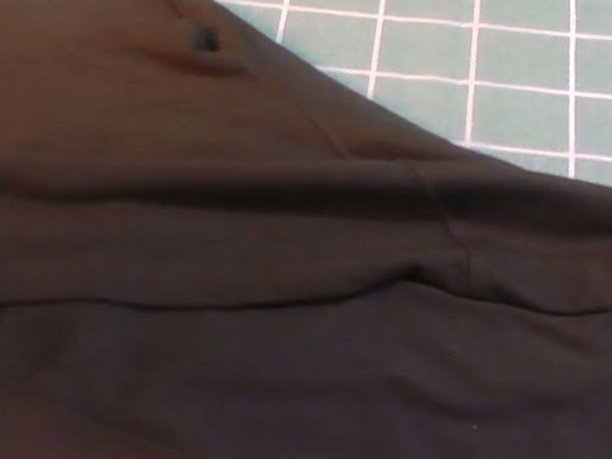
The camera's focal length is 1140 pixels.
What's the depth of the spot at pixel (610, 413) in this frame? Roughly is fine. The spot at pixel (610, 413) sits about 17 inches away.
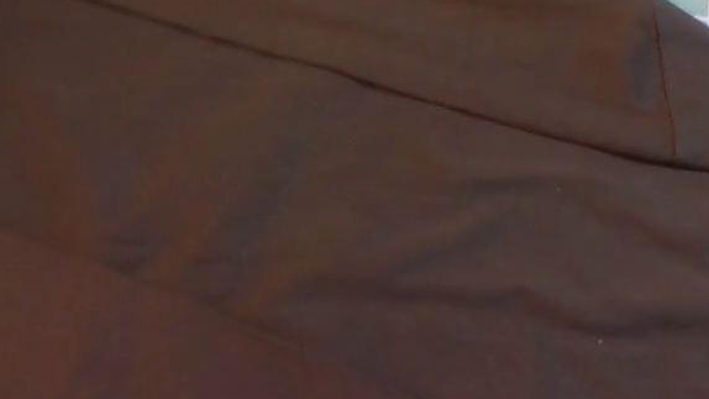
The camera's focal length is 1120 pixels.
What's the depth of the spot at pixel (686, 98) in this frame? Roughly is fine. The spot at pixel (686, 98) sits about 19 inches away.
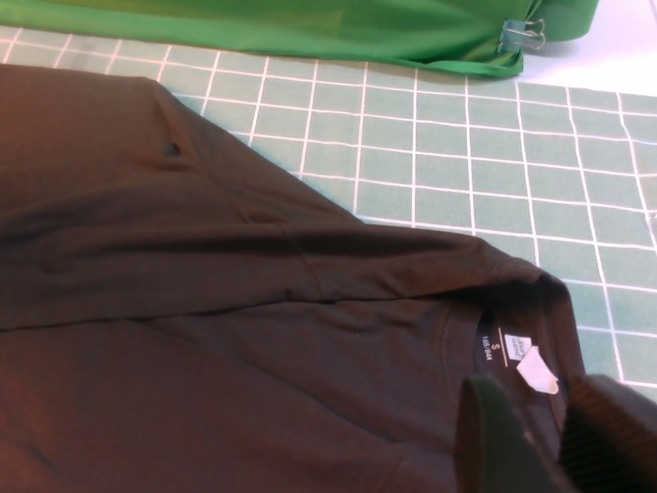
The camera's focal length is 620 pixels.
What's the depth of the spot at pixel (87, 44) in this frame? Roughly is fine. The spot at pixel (87, 44) sits about 24 inches away.
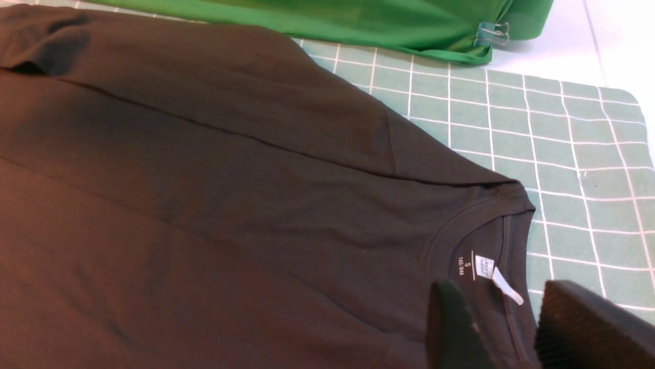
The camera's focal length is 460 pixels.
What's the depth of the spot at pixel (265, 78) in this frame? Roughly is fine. The spot at pixel (265, 78) sits about 22 inches away.
